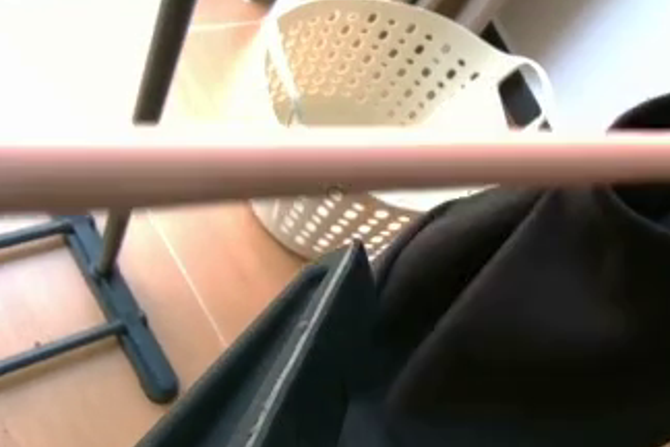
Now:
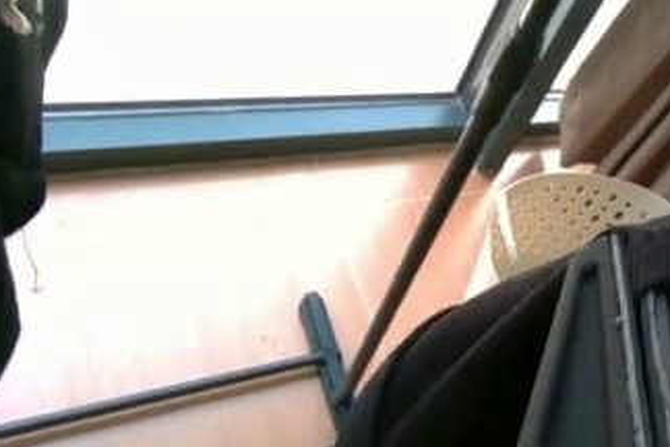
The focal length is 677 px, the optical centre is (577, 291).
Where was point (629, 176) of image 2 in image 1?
[431, 6]
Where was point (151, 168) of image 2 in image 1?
out of view
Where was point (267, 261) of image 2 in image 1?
out of view
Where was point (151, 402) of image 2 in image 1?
out of view
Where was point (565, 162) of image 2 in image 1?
out of view
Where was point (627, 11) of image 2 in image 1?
out of view
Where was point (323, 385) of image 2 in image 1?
[75, 257]
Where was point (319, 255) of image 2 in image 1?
[44, 99]
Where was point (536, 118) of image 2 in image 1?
out of view
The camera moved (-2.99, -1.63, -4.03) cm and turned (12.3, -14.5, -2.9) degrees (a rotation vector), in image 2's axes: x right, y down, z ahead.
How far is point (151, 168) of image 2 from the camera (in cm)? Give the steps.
Same point in image 1: out of view, so can't triangulate
Depth ≈ 123.1 cm
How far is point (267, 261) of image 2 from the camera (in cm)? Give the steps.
Same point in image 1: out of view, so can't triangulate
Depth ≈ 123.5 cm
